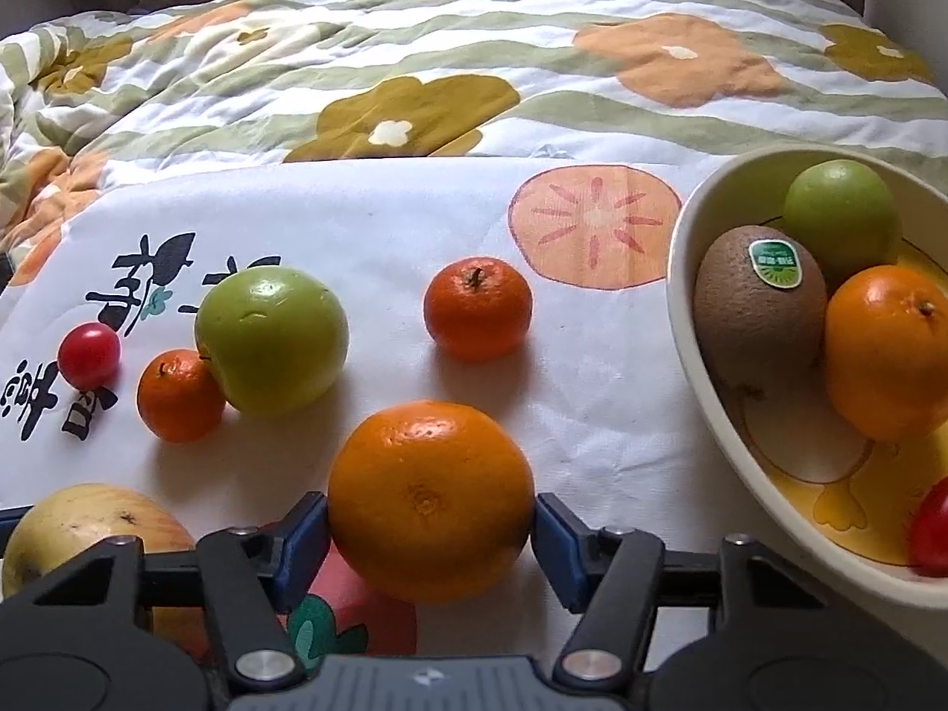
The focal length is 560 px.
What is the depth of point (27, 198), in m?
0.731
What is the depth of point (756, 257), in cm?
15.5
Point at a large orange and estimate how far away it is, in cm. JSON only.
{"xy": [431, 500], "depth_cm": 12.1}
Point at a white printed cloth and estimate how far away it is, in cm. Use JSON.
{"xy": [390, 228], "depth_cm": 25.3}
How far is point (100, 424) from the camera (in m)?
0.225
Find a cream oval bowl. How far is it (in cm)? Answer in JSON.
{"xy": [710, 392], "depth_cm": 14.5}
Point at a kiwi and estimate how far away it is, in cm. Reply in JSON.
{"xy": [759, 310], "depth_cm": 15.0}
